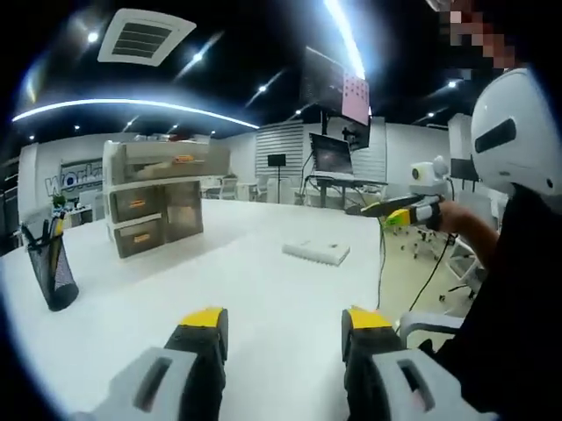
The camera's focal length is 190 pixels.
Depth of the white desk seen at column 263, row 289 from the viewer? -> about 22.6 cm
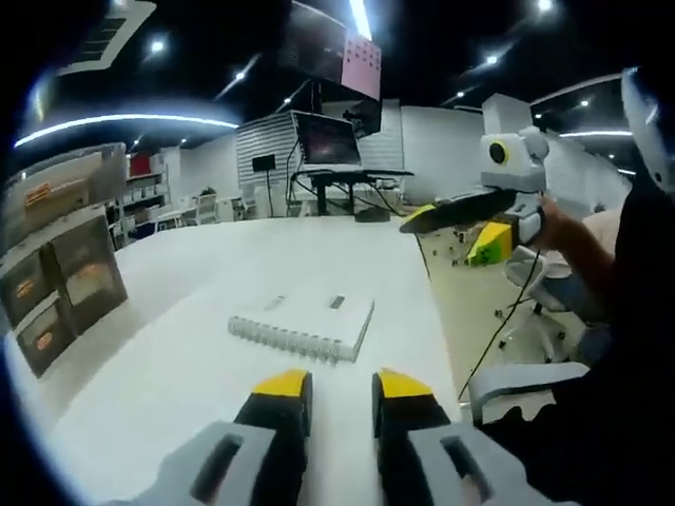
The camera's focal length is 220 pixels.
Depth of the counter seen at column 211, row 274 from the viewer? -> about 29.8 cm
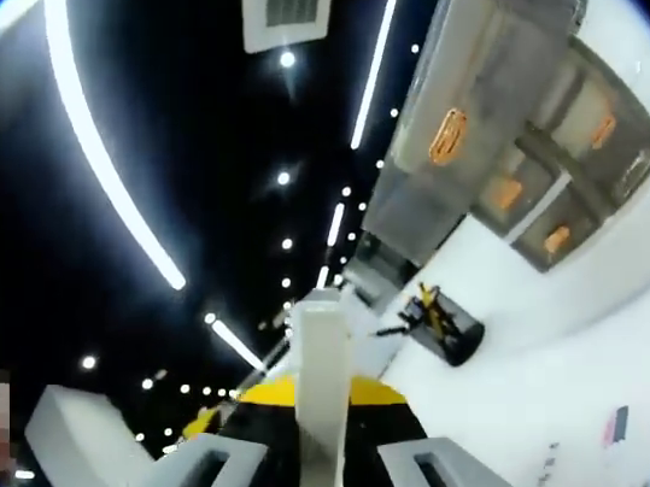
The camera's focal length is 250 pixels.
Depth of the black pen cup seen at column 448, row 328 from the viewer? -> about 29.9 cm
